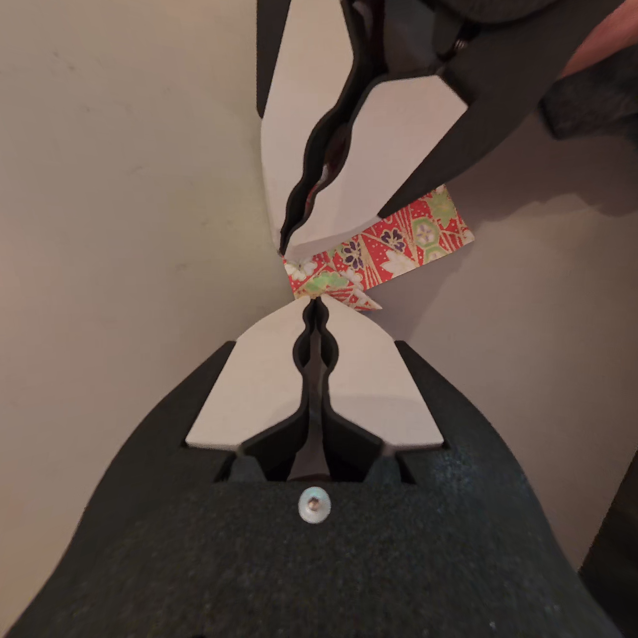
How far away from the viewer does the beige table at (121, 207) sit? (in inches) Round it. about 6 in
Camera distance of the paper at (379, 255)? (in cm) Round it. about 15 cm
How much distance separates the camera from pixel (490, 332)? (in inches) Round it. about 6 in
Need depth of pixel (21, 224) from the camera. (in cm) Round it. about 14 cm
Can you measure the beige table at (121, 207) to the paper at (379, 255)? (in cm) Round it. about 14 cm
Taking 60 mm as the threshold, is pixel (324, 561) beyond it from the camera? no
